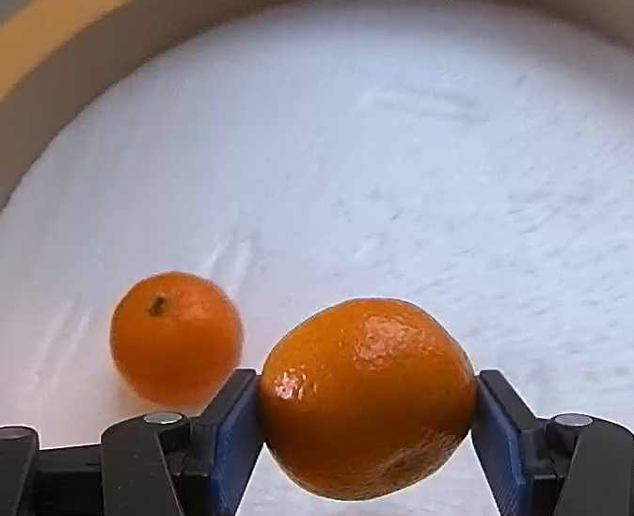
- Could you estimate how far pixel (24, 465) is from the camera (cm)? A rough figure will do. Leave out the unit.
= 8
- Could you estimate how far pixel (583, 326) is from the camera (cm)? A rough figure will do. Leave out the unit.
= 24
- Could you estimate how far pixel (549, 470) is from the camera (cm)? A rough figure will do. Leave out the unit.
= 9
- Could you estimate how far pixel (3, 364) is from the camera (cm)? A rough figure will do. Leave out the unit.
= 26
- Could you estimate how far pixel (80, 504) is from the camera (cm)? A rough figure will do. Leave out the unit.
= 9
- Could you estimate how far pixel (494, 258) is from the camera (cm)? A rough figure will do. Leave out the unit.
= 26
